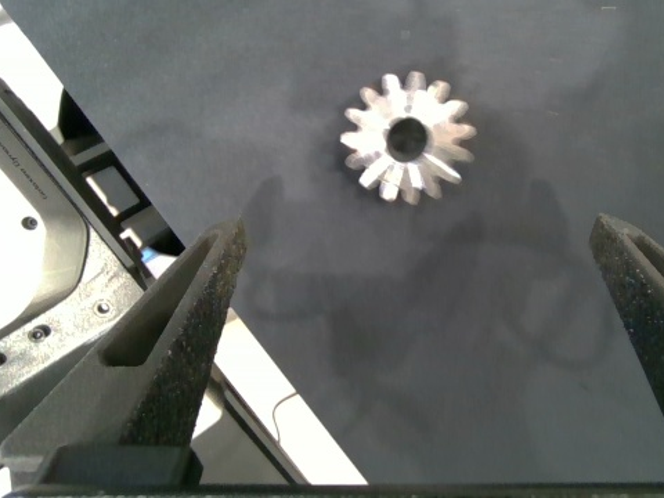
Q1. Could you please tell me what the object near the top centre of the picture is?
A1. It is a silver-coloured metal gear with a round hole in the middle.

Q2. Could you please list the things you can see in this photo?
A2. I can see a metal gear, a dark mat, two black gripper fingers, and some white and metallic equipment at the left.

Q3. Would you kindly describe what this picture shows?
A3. The picture looks down past two black gripper fingers at a shiny toothed metal gear on a dark surface, with part of some machinery on the left.

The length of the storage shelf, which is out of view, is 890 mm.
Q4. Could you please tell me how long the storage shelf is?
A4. The storage shelf is 890 mm long.

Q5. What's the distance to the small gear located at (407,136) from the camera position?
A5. approx. 14.7 centimeters

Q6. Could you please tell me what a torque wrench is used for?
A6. A torque wrench is used to tighten a bolt or nut to a specific torque.

